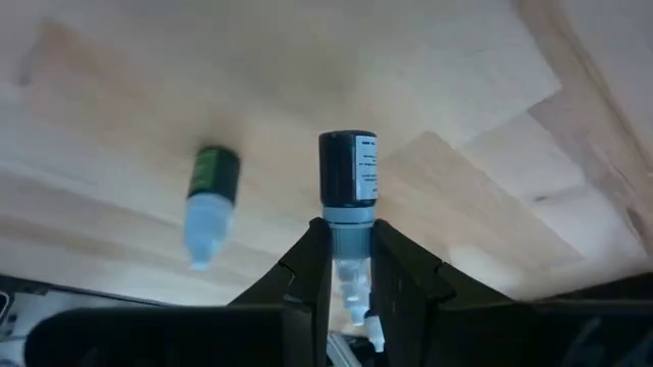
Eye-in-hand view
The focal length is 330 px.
Let me know the depth of the dark bottle at pixel x=347, y=168.
100 mm
Estimate how far the point at x=70, y=106 lies from the dark bottle at pixel x=347, y=168 in the physical scene.
102 mm
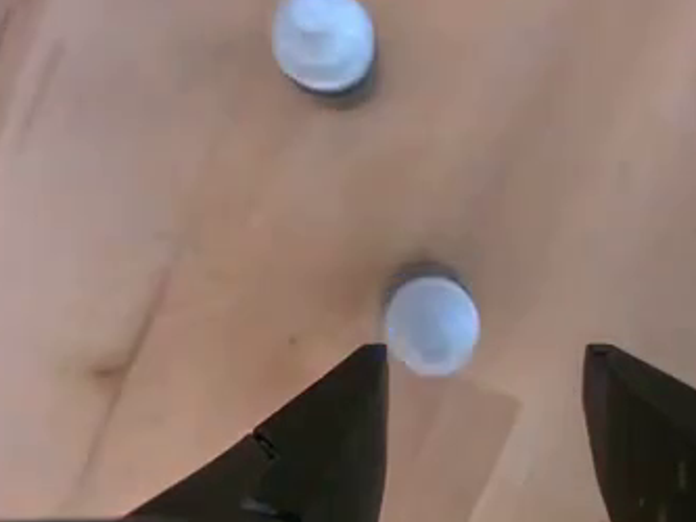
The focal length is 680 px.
Let me know the depth of the point at x=28, y=241.
165 mm
Estimate how far the white-capped bottle at pixel x=429, y=320 lies from the point at x=70, y=228 in the physical scene.
89 mm
